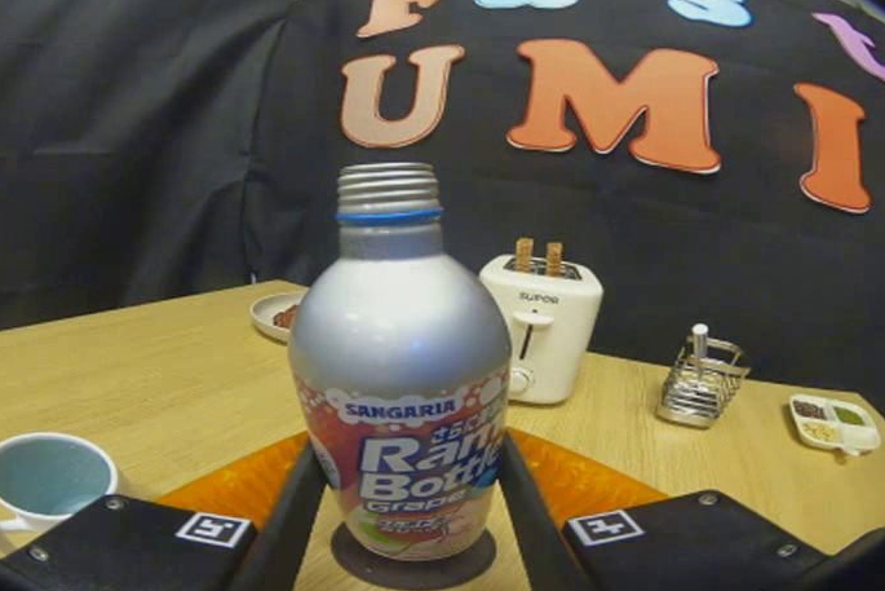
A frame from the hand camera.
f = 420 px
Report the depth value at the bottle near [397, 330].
approximately 9.8 centimetres

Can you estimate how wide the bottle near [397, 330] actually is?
approximately 5.8 centimetres

